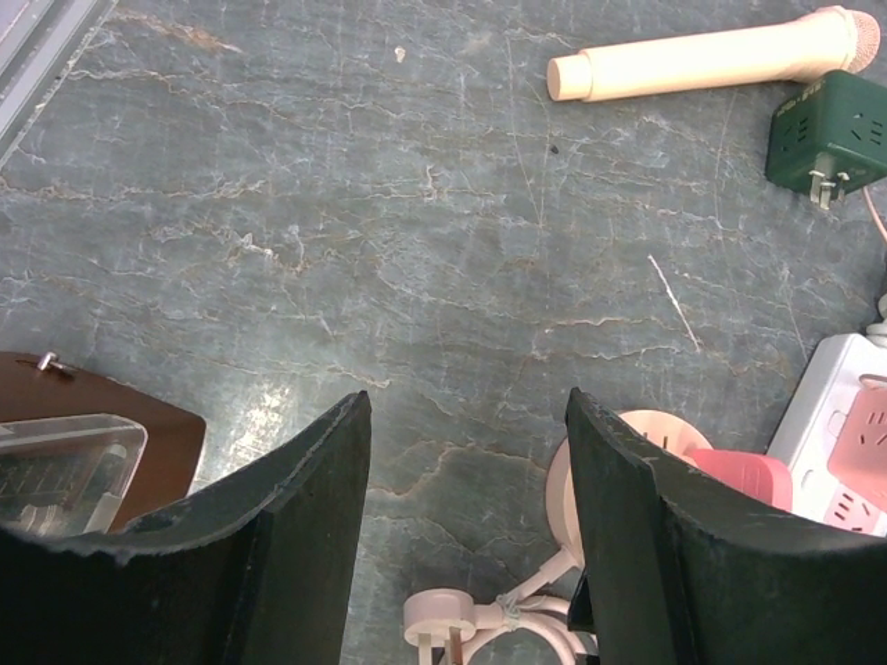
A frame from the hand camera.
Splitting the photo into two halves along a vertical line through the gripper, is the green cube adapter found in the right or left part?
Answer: Right.
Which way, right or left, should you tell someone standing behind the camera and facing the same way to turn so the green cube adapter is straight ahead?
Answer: Right.
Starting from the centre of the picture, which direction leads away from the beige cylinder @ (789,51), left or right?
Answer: Left.
